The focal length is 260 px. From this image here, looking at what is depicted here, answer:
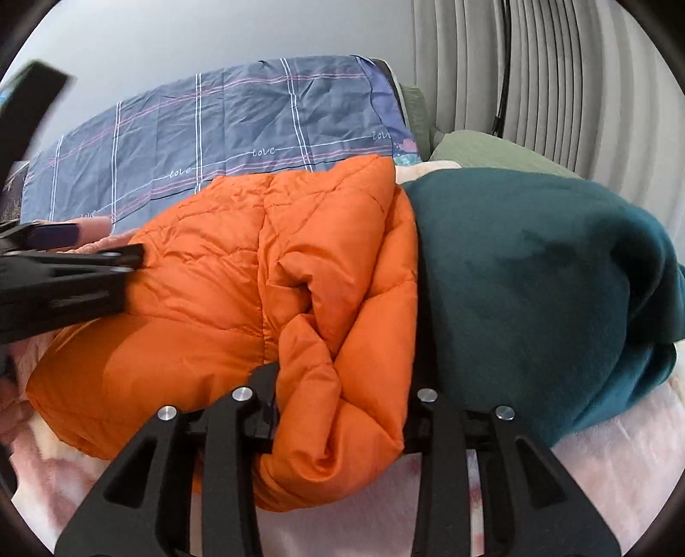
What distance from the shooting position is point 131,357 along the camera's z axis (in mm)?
94

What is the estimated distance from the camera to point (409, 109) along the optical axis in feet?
2.81

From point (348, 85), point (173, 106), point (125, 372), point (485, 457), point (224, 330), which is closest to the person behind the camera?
point (485, 457)

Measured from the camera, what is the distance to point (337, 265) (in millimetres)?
104

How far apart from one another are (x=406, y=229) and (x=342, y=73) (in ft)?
3.02

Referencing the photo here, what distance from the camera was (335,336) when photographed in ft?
0.32

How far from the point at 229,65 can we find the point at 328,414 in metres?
1.04

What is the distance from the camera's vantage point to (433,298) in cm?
11.3

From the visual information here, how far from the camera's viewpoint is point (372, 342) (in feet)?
0.29

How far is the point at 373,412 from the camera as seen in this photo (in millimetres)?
73

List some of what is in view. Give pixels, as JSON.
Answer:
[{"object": "pink fleece blanket", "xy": [591, 463]}, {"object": "dark teal garment", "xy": [535, 279]}, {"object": "orange puffer jacket", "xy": [257, 274]}]

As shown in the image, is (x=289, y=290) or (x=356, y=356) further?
(x=289, y=290)

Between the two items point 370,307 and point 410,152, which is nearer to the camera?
point 370,307

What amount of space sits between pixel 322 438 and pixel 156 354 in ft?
0.30

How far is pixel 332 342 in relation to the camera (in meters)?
0.10

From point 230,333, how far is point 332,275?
6.4 cm

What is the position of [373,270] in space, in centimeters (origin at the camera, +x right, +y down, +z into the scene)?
(1.5, -0.4, 11.4)

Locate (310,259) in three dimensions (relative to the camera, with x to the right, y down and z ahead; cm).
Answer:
(-1.1, -0.8, 10.3)
